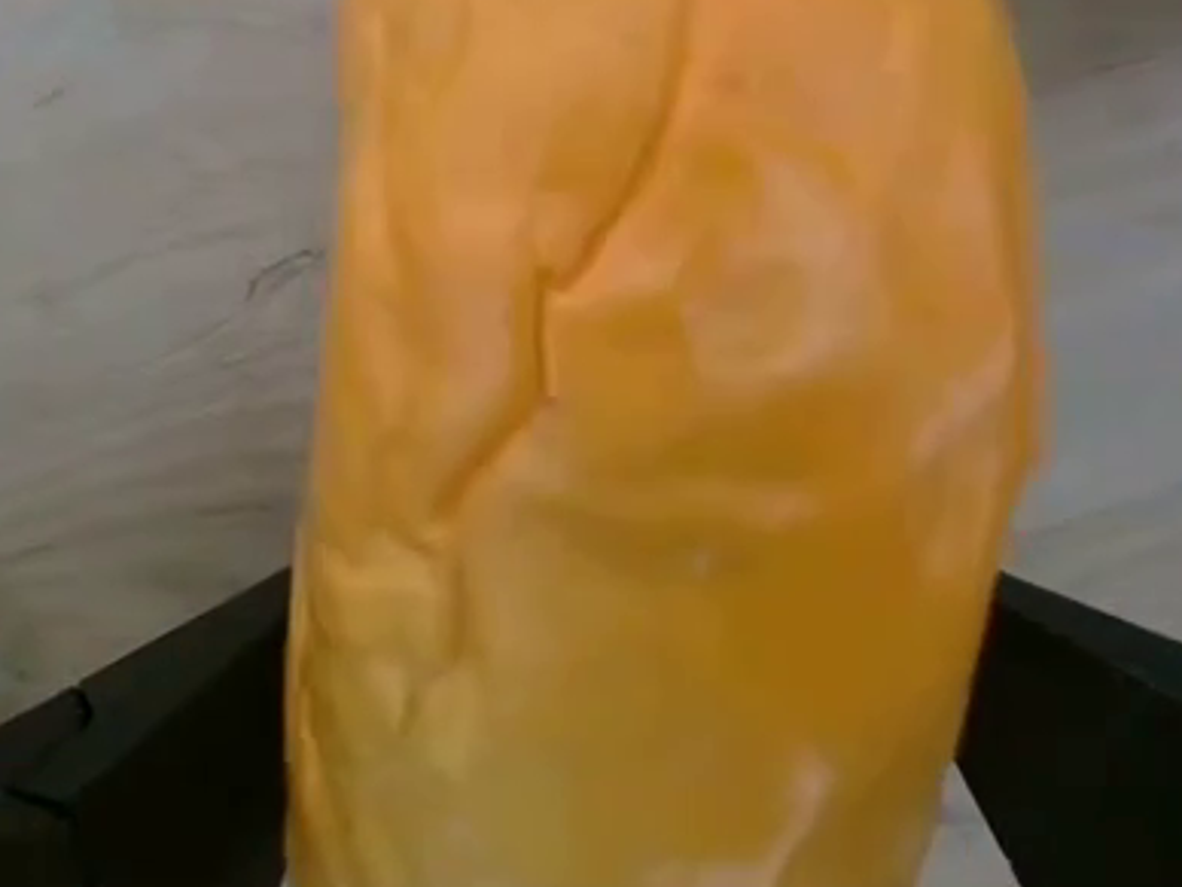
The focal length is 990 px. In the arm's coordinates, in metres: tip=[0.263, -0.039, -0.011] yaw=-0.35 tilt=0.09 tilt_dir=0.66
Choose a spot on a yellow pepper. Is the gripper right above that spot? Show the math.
Yellow pepper: pixel (659, 440)
Spot straight below the gripper: (620, 591)
Error right in the picture ~ -0.001 m
Error up in the picture ~ 0.027 m
Picture right, in the arm's axes = (cos(yaw), sin(yaw)) = (cos(-0.35), sin(-0.35)) = (0.939, -0.343)
Picture up, in the arm's axes = (-sin(yaw), cos(yaw)) = (0.343, 0.939)
Move = error right * picture right + error up * picture up = -0.001 * (0.939, -0.343) + 0.027 * (0.343, 0.939) = (0.008, 0.026) m
New position = tip + move = (0.263, -0.039) + (0.008, 0.026) = (0.271, -0.013) m
Length of the move = sqrt(0.008**2 + 0.026**2) = 0.027 m
Lined up (within 0.02 m)? 0.027 >= 0.02, so no
